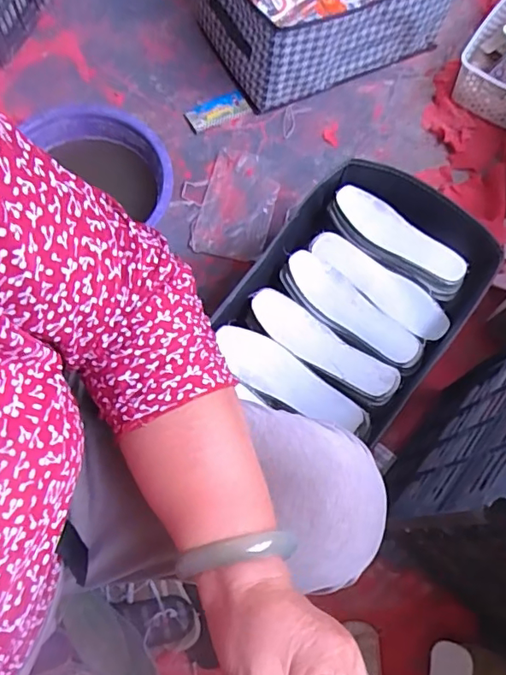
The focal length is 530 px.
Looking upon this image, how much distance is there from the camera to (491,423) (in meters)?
0.562

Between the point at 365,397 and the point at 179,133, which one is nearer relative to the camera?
the point at 365,397

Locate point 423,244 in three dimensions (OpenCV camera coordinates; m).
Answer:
(0.257, -0.140, 0.822)

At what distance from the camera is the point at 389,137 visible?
1.061 meters

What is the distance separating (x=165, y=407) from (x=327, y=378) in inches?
16.46

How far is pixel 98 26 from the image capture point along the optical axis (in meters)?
1.241

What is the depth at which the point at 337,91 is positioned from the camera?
1.104 meters

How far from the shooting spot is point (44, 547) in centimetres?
30.7

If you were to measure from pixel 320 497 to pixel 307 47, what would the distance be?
0.867 metres

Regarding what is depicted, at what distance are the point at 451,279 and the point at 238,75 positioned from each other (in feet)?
2.035

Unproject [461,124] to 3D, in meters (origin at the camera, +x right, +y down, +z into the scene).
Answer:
(0.409, -0.418, 1.083)

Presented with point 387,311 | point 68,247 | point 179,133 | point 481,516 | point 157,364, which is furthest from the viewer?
point 179,133

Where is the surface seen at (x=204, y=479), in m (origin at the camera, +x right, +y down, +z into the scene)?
(-0.029, 0.084, 0.311)

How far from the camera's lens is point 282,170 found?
1.053 meters

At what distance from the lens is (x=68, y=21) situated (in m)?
1.233

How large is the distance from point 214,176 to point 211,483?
2.648 feet

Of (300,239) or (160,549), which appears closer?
(160,549)

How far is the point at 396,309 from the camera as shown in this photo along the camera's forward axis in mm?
799

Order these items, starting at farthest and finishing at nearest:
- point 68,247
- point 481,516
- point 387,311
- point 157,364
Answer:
point 387,311 > point 481,516 > point 157,364 > point 68,247

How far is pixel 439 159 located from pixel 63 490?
3.217 feet

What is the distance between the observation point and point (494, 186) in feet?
3.381

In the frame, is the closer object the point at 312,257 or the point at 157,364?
the point at 157,364

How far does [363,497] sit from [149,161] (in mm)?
748
